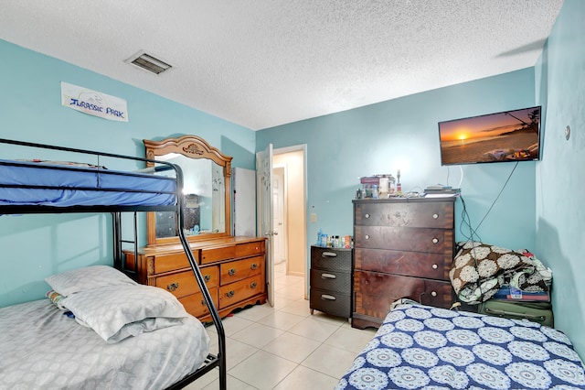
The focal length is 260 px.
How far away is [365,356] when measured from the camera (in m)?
1.20

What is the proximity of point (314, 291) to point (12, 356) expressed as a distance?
254 centimetres

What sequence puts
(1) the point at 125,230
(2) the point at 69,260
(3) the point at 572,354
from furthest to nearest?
1. (1) the point at 125,230
2. (2) the point at 69,260
3. (3) the point at 572,354

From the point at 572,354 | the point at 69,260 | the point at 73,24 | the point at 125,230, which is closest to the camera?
the point at 572,354

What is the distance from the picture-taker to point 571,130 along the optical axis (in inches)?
57.6

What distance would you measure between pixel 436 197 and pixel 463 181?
471 millimetres

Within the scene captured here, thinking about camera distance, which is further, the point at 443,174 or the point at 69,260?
the point at 443,174

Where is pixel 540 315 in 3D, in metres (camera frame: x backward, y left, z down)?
(-1.81, -1.71, 0.83)

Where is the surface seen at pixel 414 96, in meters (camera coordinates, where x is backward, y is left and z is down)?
(-2.99, -1.38, -1.11)

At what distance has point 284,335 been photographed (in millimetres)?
2676

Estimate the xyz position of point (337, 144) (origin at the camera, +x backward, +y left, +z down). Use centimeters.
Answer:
(-353, -61, -68)

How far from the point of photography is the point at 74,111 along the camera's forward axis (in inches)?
92.5

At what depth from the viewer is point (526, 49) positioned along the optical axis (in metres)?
2.15

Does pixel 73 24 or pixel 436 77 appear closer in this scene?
pixel 73 24

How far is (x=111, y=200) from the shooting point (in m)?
1.43

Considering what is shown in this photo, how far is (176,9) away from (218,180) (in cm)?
223

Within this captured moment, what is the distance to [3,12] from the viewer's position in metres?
1.70

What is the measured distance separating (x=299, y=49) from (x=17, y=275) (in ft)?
9.20

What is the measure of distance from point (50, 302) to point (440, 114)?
3.87 m

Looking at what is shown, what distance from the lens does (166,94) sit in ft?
9.77

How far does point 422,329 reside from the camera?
147 cm

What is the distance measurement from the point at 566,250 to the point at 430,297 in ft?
3.82
